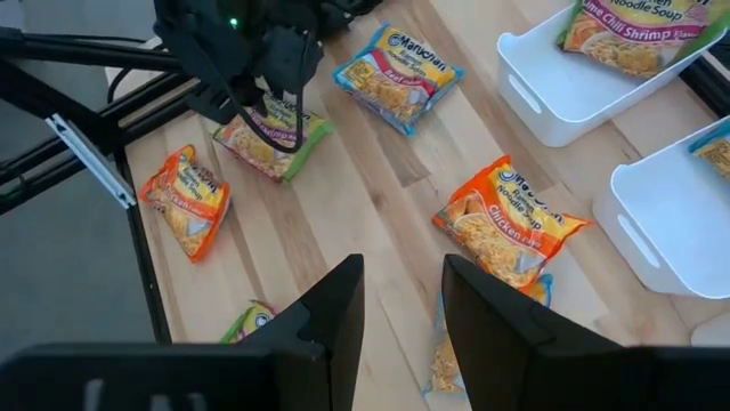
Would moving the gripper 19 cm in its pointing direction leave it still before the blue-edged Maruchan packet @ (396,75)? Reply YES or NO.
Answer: YES
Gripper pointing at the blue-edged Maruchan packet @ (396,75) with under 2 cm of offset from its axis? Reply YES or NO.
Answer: NO
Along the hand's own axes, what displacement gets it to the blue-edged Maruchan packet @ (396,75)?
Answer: right: 2.3 cm; up: 4.9 cm; forward: 42.6 cm
